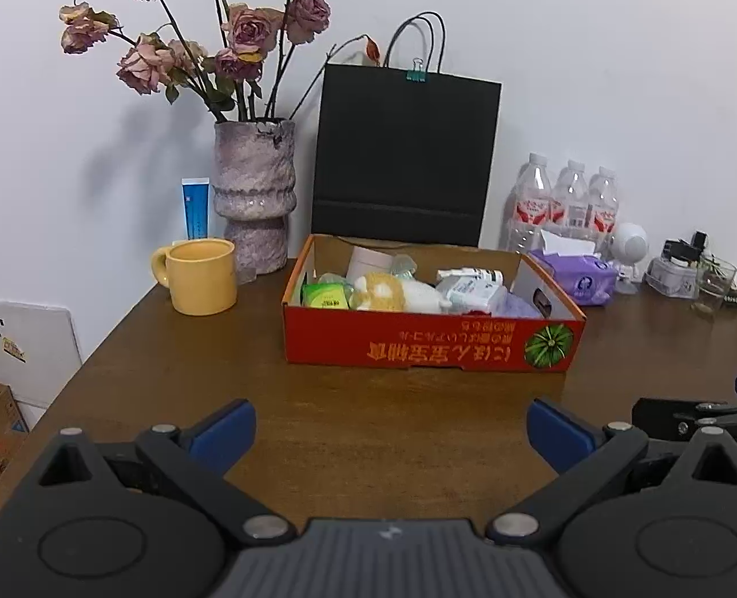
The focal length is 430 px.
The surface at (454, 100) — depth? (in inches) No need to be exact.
22 inches.
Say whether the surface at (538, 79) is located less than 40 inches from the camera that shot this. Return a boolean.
True
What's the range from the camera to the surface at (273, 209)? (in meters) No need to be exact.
0.62 meters.
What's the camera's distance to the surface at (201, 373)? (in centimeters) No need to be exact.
42 centimeters.
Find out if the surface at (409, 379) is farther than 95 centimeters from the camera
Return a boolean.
False
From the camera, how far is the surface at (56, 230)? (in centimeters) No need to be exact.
74 centimeters.
